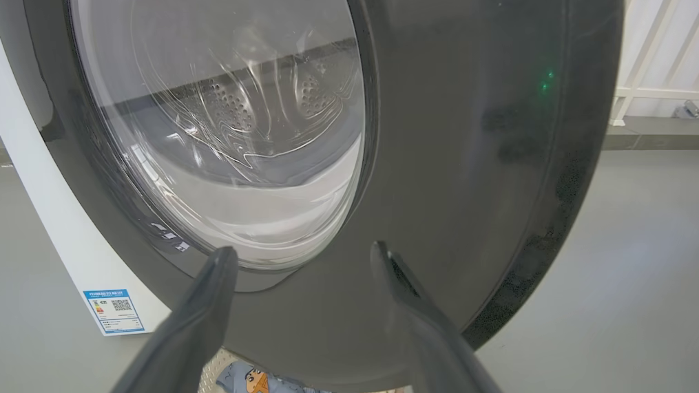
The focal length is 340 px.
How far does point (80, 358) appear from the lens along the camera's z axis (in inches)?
20.54

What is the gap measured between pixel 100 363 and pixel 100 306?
108 millimetres

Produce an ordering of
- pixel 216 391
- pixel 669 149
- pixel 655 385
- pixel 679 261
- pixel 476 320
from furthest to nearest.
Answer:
pixel 669 149 → pixel 679 261 → pixel 655 385 → pixel 216 391 → pixel 476 320

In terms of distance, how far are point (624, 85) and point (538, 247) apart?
5.442 ft

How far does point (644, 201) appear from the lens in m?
1.093

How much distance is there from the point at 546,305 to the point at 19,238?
1.204 m

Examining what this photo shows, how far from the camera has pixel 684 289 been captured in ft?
2.569

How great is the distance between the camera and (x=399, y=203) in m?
0.165

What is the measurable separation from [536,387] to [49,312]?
0.875m

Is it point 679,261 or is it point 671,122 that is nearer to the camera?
point 679,261

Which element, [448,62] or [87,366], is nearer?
[448,62]

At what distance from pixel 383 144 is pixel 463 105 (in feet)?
0.129

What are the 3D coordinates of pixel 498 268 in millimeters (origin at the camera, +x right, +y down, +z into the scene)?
(60, 29, 144)

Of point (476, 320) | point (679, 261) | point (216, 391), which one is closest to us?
point (476, 320)

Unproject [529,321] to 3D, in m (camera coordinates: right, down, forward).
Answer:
(0.342, 0.238, 0.680)

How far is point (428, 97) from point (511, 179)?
44 mm

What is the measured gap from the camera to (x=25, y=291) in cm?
61.4

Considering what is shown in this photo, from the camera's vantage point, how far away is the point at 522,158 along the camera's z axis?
126 mm

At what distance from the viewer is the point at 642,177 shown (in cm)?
121.7

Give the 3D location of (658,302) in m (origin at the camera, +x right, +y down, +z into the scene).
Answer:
(0.641, 0.220, 0.745)

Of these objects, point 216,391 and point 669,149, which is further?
point 669,149

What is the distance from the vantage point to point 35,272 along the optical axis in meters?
0.659

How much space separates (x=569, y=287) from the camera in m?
0.763
